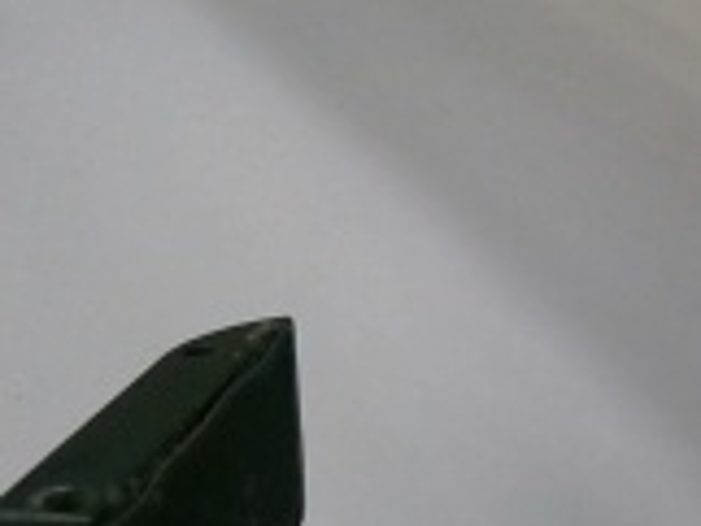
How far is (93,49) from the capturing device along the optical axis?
33.1 centimetres

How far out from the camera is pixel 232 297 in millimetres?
241

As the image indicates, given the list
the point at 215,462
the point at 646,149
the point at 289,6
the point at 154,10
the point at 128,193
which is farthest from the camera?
the point at 154,10

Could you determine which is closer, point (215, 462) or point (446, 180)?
point (215, 462)

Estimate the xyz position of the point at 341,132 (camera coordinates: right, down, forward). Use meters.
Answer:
(-0.001, -0.036, 0.268)

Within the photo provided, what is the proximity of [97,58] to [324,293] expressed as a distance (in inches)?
5.48

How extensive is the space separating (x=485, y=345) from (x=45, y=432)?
102 mm

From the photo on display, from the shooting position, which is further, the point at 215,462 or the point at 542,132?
the point at 542,132

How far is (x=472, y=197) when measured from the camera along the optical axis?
9.30 inches

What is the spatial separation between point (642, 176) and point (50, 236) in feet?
0.52

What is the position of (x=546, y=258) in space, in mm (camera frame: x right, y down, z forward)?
(46, -1, 217)

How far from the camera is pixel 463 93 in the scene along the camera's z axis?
0.26 meters

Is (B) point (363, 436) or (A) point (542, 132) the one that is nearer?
(B) point (363, 436)

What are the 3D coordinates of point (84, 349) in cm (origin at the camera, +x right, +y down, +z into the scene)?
(-6.1, 2.1, 24.5)

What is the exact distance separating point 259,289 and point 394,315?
0.122ft

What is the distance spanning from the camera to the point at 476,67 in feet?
0.88

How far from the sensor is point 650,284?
0.663 feet

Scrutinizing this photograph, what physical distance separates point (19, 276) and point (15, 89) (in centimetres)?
8.4

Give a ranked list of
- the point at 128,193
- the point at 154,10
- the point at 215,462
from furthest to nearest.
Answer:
the point at 154,10
the point at 128,193
the point at 215,462

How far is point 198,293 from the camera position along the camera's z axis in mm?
245

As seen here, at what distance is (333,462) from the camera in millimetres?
201

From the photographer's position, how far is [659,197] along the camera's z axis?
8.53 inches

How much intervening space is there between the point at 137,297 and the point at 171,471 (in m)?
0.18
